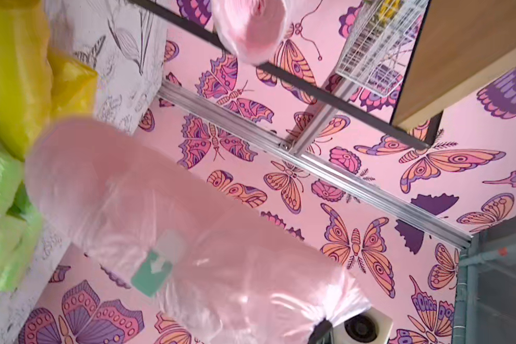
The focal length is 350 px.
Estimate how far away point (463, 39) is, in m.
0.252
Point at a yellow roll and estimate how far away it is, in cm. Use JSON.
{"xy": [4, 0], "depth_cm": 24.8}
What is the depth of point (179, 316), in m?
0.143
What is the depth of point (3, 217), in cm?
34.3
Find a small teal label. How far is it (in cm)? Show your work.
Position in the image: (154, 263)
Opposite edges: (140, 291), (163, 256)
Size in pixels = √((163 - 140)² + (291 - 256)²) = 42 px
True size ≈ 1.7 cm
Distance = focal length · true size / size in pixels = 350 · 1.7 / 42 = 14.2 cm
